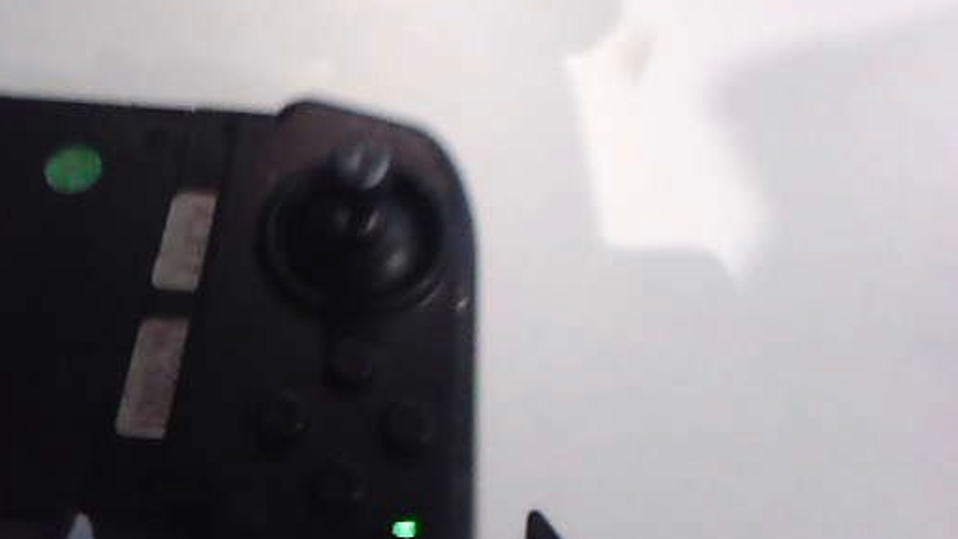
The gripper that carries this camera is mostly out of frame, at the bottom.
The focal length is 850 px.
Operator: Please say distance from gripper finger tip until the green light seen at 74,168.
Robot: I estimate 85 millimetres.
